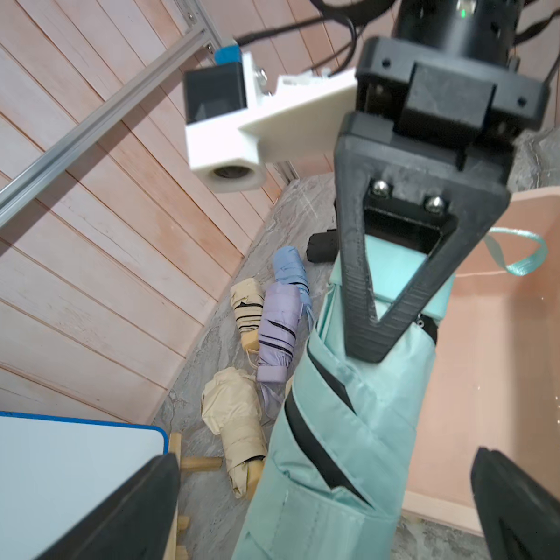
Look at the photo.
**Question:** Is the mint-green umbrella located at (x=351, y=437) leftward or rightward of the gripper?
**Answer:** That's right.

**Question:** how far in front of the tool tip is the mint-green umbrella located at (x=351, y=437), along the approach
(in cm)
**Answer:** Around 2.4 cm to go.

